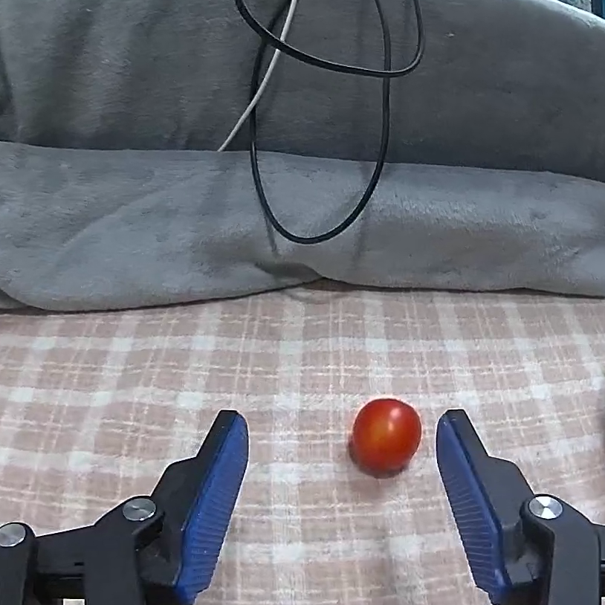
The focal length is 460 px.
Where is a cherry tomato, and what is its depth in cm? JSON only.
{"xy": [386, 431], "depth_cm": 19.3}
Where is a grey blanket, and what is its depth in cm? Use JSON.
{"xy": [60, 230], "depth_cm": 23.3}
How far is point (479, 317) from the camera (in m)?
0.290
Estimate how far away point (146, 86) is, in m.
0.237
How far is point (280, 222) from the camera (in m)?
0.259
